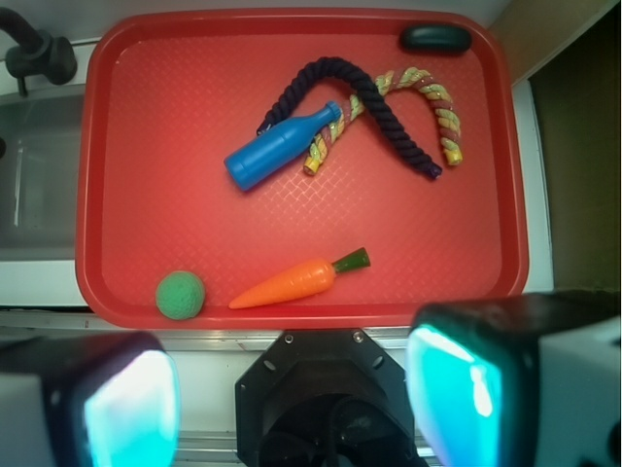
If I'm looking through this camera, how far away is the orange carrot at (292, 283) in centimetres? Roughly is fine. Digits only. 26
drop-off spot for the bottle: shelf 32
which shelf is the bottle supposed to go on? shelf 32
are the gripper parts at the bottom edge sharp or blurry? they're blurry, with a bright bluish glare on them.
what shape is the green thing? it's round, like a ball.
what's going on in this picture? a gripper is over a red tray holding a toy carrot, a blue bottle, a green ball, two pieces of rope and a dark rounded object, with part of a sink off to the left.
